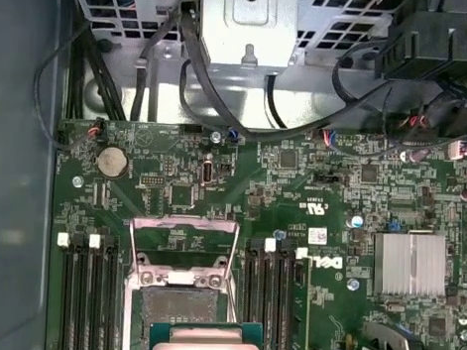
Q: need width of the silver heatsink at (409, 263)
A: 4.7 cm
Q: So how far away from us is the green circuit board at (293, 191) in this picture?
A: 27.6 cm
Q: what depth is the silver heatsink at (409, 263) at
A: 26.3 cm
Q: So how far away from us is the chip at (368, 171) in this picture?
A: 27.7 cm
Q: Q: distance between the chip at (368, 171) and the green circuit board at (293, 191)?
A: 5.5 cm
